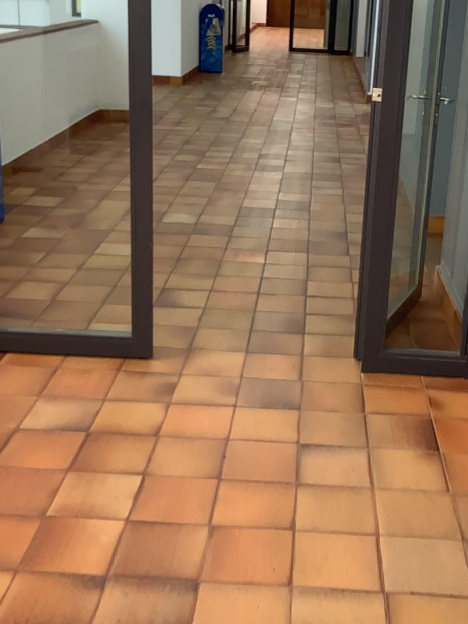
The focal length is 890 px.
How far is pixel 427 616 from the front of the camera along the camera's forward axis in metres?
2.34

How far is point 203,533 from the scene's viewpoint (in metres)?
2.67

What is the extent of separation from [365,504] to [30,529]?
1008 mm

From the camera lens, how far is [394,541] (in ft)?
8.65

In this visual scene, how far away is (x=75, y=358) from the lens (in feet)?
12.4

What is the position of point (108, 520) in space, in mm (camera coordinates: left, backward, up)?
(368, -2720, -613)

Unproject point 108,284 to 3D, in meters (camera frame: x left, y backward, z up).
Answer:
(0.63, -4.55, 0.14)

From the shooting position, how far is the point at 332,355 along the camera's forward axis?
391 centimetres

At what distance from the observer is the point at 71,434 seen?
3198 mm

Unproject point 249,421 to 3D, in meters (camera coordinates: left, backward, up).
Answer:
(-0.06, -3.31, -0.40)

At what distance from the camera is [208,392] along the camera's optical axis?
11.6 feet

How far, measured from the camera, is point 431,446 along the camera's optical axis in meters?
3.15

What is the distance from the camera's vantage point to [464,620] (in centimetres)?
233
